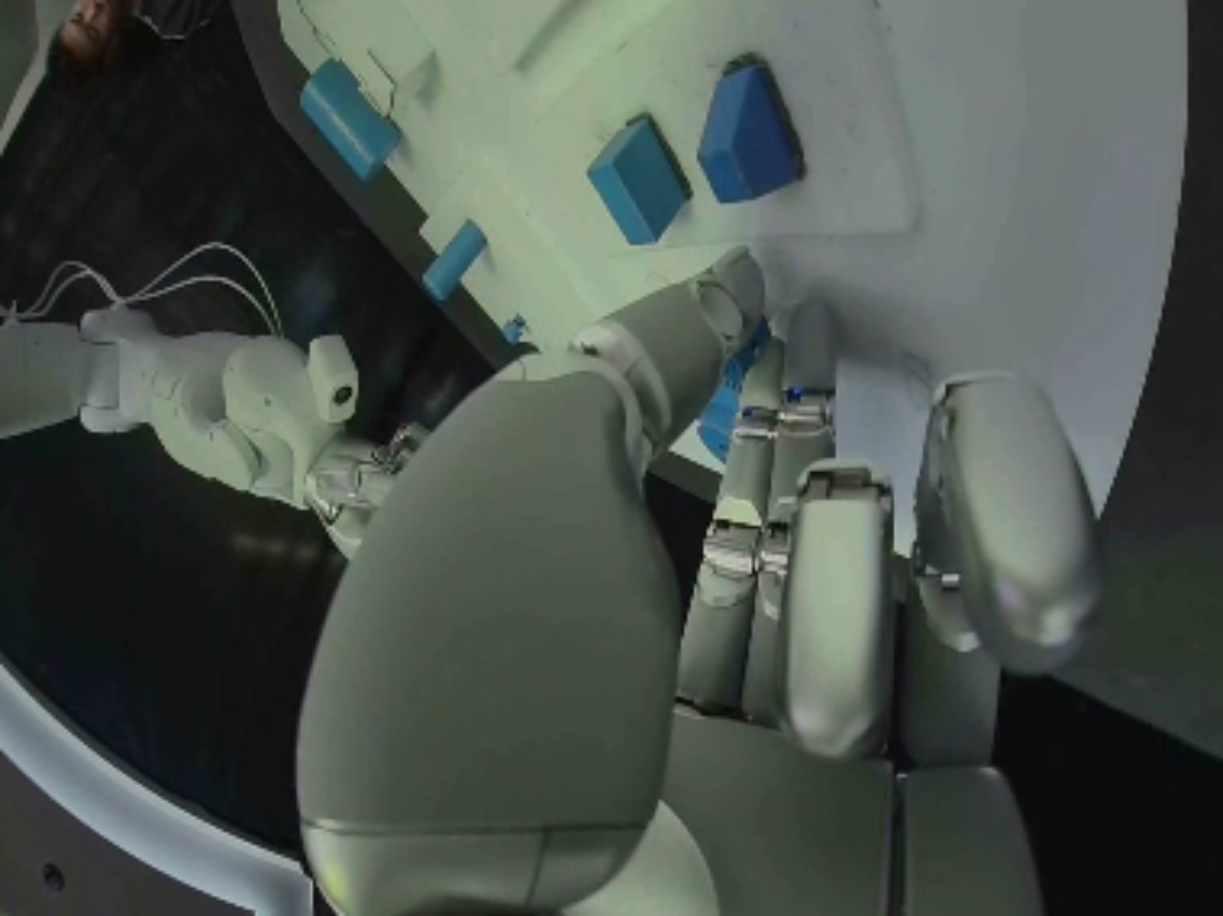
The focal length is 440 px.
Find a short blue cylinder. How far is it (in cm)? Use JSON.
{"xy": [443, 272], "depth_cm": 21.2}
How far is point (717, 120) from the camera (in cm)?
7.8
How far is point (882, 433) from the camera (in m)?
0.150
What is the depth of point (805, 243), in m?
0.113
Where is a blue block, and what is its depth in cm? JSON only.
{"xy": [637, 175], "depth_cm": 10.4}
